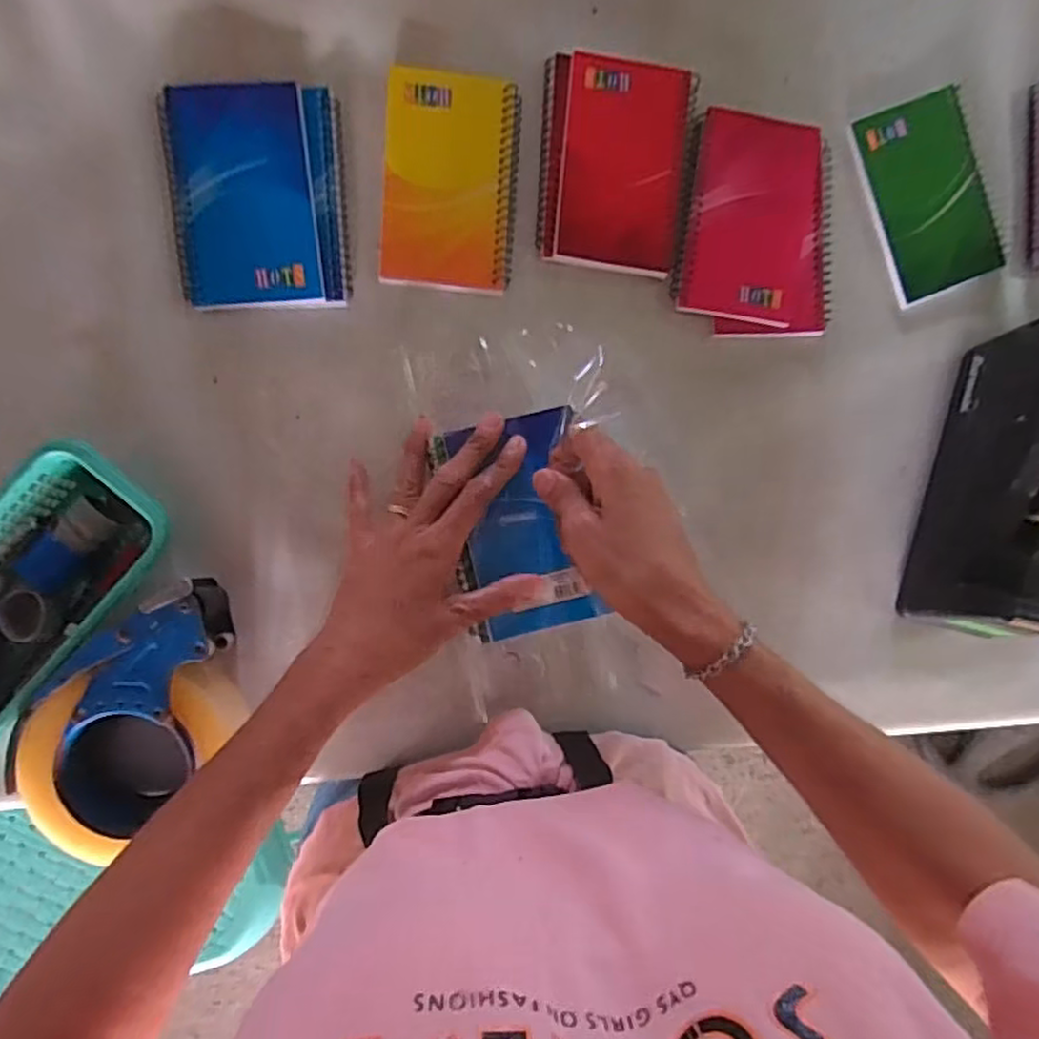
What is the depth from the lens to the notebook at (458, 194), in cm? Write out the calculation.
Edges: (455, 71), (441, 289)
True span across the view ≈ 13.9 cm
Apparent span = √((455 − 441)² + (289 − 71)²) = 218 px
Focal length ≈ 680 px
Depth = focal length × true span / apparent span = 680 × 13.9 / 218 = 43.4 cm
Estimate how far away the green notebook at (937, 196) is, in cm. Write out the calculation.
Edges: (901, 103), (955, 287)
True span across the view ≈ 13.7 cm
Apparent span = √((955 − 901)² + (287 − 103)²) = 192 px
Depth = focal length × true span / apparent span = 680 × 13.7 / 192 = 48.5 cm
